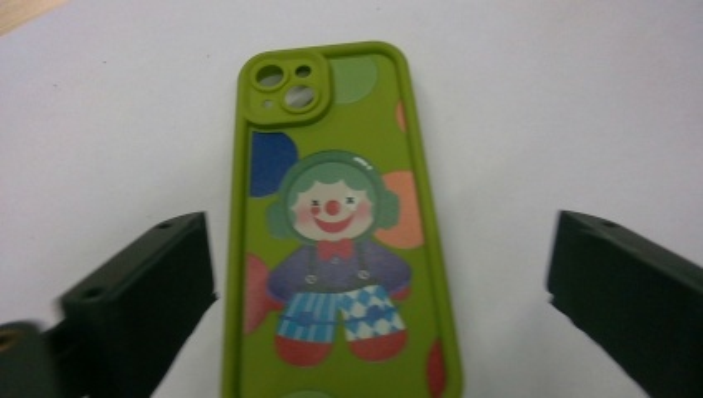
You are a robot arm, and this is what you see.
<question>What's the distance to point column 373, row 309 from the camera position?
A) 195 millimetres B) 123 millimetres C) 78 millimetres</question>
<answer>B)</answer>
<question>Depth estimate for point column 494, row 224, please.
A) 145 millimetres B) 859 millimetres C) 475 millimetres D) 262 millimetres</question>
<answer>A)</answer>
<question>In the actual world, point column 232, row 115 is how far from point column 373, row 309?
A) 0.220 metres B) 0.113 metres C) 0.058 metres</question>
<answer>B)</answer>
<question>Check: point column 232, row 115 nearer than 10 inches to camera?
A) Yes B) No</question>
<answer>A)</answer>
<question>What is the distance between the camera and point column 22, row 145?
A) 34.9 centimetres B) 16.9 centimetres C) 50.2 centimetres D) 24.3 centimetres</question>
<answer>B)</answer>
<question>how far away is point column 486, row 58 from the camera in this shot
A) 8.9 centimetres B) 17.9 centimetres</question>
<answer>B)</answer>
